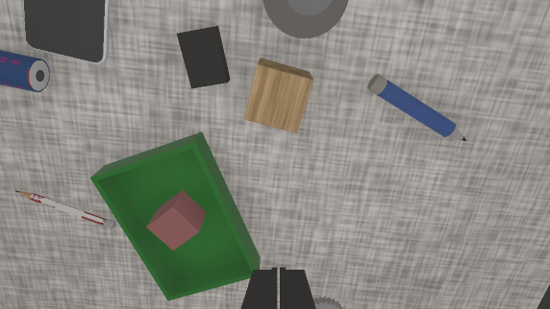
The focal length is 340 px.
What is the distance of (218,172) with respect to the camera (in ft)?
1.27

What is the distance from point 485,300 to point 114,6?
1.884ft

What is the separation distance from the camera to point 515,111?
361 mm

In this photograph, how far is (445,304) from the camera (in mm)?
464

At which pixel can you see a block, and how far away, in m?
(278,95), 0.307 m

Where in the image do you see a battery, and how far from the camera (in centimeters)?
(9, 69), 32.1 centimeters

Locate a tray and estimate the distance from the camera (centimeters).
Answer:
[158, 187], 39.9 centimeters

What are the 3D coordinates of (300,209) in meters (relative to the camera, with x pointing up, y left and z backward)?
(-0.067, -0.031, -0.410)

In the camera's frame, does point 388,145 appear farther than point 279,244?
No

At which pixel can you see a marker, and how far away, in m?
(413,107), 0.343 m

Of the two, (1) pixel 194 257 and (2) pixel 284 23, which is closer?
(2) pixel 284 23

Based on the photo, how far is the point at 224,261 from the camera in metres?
0.44

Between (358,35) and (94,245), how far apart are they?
0.40 m

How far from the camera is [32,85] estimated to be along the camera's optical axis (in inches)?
13.04

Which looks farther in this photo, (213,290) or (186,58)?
(213,290)

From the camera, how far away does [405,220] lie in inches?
16.28

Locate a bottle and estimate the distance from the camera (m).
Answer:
(305, 6), 0.208 m

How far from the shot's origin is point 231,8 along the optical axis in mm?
328

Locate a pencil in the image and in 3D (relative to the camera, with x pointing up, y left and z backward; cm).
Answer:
(68, 209), at (-6.6, 24.4, -40.6)

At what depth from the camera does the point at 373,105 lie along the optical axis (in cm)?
36.1

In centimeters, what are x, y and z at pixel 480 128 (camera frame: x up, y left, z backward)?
(2.9, -22.4, -36.8)

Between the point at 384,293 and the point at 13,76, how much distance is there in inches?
19.32

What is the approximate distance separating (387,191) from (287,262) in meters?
0.16
